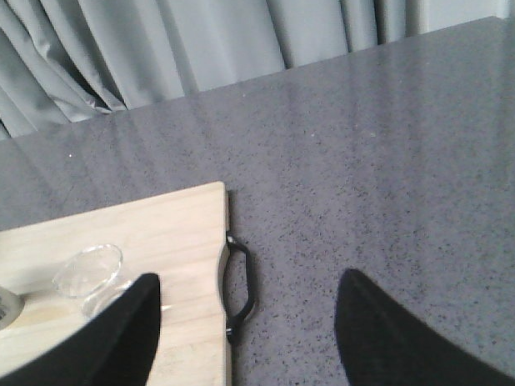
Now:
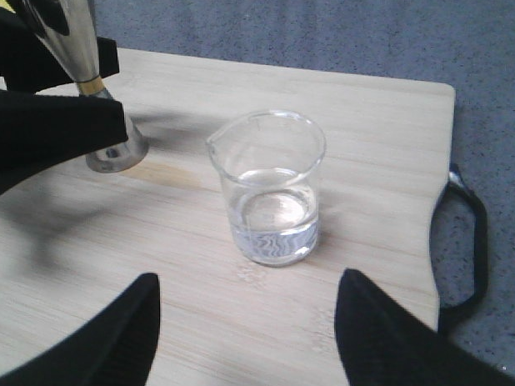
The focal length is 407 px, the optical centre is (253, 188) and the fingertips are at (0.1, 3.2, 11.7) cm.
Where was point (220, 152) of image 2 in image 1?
[63, 286]
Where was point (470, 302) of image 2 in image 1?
[247, 307]
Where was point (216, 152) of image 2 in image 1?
[59, 287]
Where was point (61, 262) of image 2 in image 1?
out of view
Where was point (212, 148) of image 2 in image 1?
[56, 286]
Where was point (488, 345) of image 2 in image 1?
[263, 328]
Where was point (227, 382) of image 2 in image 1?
out of view
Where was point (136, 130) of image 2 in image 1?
[11, 293]
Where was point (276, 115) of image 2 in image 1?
[88, 251]
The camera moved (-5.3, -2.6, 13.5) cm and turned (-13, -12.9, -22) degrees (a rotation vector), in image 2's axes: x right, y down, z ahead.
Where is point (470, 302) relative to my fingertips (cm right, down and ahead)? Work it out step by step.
Match in image 1: (247, 307)
Lens distortion: small
With the camera's turn undone = (247, 307) rotated by (13, 12.9, 22) degrees = (310, 221)
Disparity in x = 310 - 470 = -160 px
Pixels from centre = 310 - 253 = 57 px
Depth = (focal length × move right - pixels from centre × move ahead) / disparity = (407 × (-5.3) - 57 × 13.5) / (-160) = (-2157.1 - 769.5) / (-160) = -2926.6 / (-160) = 18.3 cm
Right of the camera ≈ 9.6 cm
Down from the camera ≈ 5.0 cm
Offset = (right, down, depth) - fingertips = (9.6, 5.0, 18.3) - (0.1, 3.2, 11.7) = (9.5, 1.8, 6.6) cm
If I closed now, would that point be between the fingertips? no
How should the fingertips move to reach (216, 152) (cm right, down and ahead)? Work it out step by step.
Match in image 1: (59, 287)
Lens distortion: too large to triangulate
Depth ≈ 17.6 cm
Right of the camera = (x - centre x) × depth / focal length = (216 - 253) × 17.6 / 407 = -1.6 cm
Down from the camera = (y - centre y) × depth / focal length = (152 - 188) × 17.6 / 407 = -1.6 cm
Offset = (right, down, depth) - fingertips = (-1.6, -1.6, 17.6) - (0.1, 3.2, 11.7) = (-1.7, -4.8, 5.9) cm
If I closed now, would that point be between the fingertips? no
